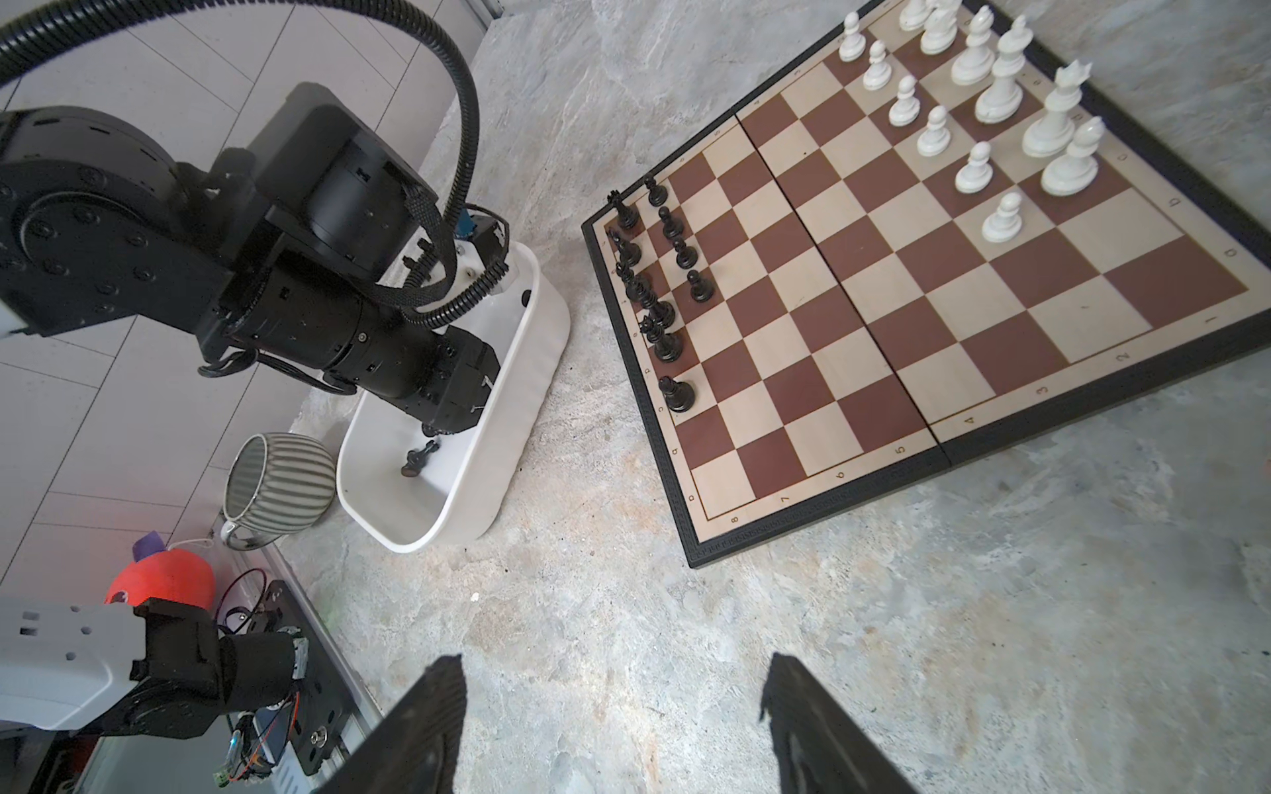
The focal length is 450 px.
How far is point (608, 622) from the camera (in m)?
0.308
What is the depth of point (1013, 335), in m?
0.223
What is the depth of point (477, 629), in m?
0.362
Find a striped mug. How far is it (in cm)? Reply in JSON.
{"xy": [282, 482], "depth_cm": 45.5}
